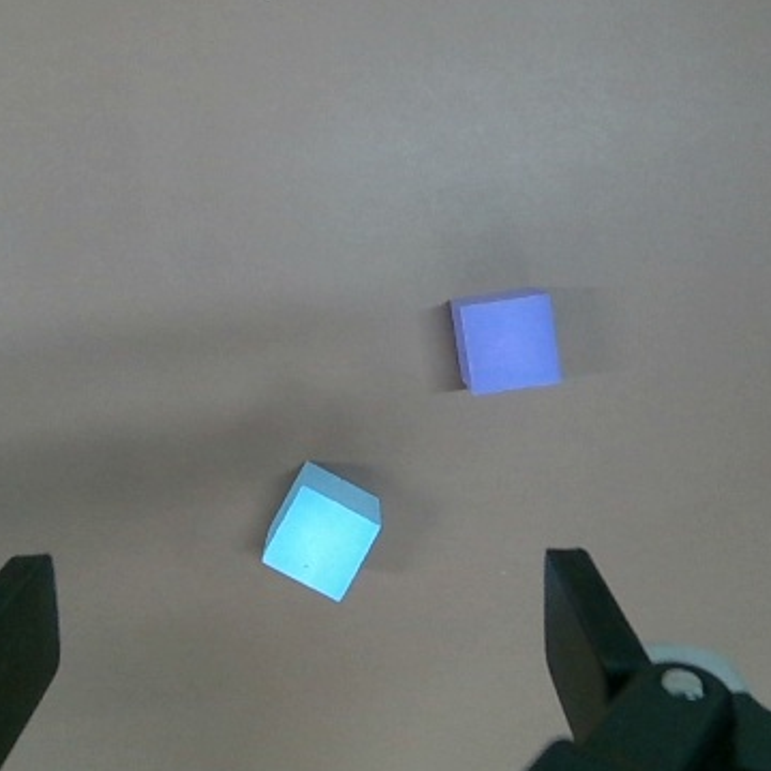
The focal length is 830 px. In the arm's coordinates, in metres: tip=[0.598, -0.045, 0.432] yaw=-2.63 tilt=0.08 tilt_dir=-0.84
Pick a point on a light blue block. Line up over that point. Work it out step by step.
Light blue block: pixel (324, 527)
Spot straight below the gripper: (347, 326)
Offset right in the image ≈ -0.017 m
Offset up in the image ≈ -0.128 m
Image right, in the arm's axes = (cos(yaw), sin(yaw)) = (cos(-2.63), sin(-2.63)) = (-0.872, -0.490)
Image up, in the arm's axes = (-sin(yaw), cos(yaw)) = (0.490, -0.872)
Move = offset right · image right + offset up · image up = -0.017 · (-0.872, -0.490) + (-0.128) · (0.490, -0.872) = (-0.048, 0.120) m
Goal = tip + move = (0.598, -0.045) + (-0.048, 0.120) = (0.550, 0.075) m
Distance to move = √((-0.048)² + 0.120²) = 0.129 m
Lined up already (within 0.02 m)? 0.129 ≥ 0.02, so no
